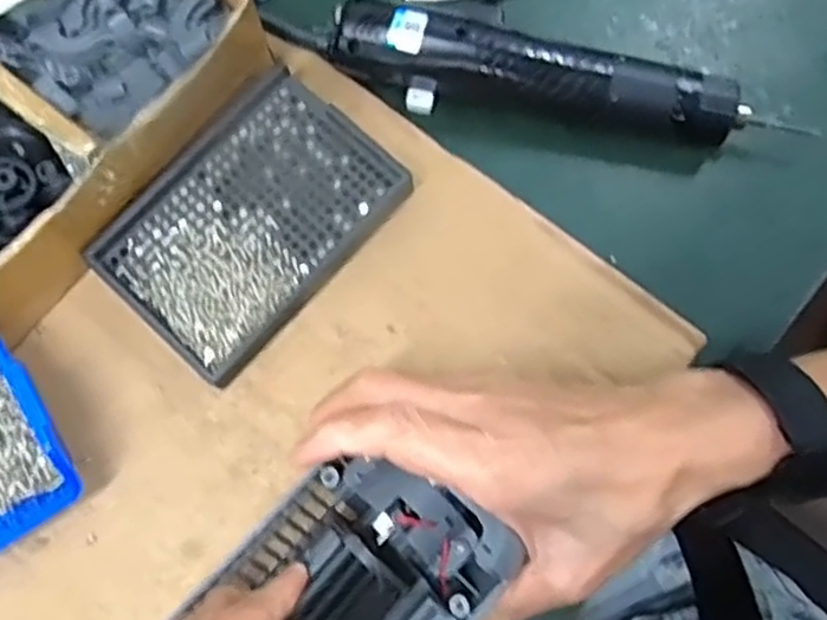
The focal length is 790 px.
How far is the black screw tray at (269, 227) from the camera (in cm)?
38.2
